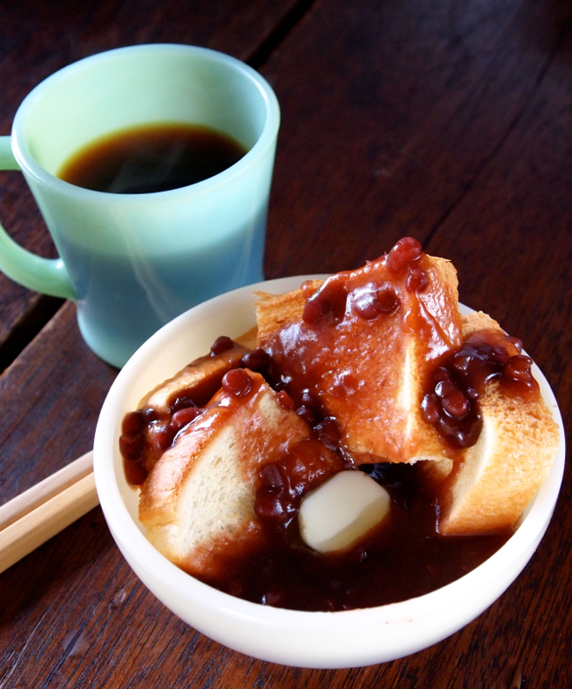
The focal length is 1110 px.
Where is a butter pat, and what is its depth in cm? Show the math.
Location: (341, 511)
Opposite edges: (302, 537), (380, 486)
Size in the image = sqrt((380 - 302)^2 + (537 - 486)^2) = 93 px
True size: about 2.5 cm
Distance from the camera = focal length * true size / size in the image = 1110 * 2.5 / 93 = 29.8 cm
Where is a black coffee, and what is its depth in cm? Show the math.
Location: (151, 159)
Opposite edges: (58, 173), (243, 147)
Size in the image = sqrt((243 - 58)^2 + (173 - 147)^2) = 187 px
True size: about 6.5 cm
Distance from the camera = focal length * true size / size in the image = 1110 * 6.5 / 187 = 38.6 cm
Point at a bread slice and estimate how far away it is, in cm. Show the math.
Location: (499, 455)
Opposite edges: (483, 533), (511, 343)
Size in the image = sqrt((511 - 483)^2 + (533 - 343)^2) = 192 px
True size: about 5.0 cm
Distance from the camera = focal length * true size / size in the image = 1110 * 5.0 / 192 = 28.9 cm
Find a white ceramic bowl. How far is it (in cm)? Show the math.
Location: (267, 620)
Opposite edges: (101, 409), (446, 634)
Size in the image = sqrt((446 - 101)^2 + (634 - 409)^2) = 412 px
True size: about 10.2 cm
Distance from the camera = focal length * true size / size in the image = 1110 * 10.2 / 412 = 27.5 cm
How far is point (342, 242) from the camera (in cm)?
41.9
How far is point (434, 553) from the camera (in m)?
0.296
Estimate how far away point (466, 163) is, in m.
0.450
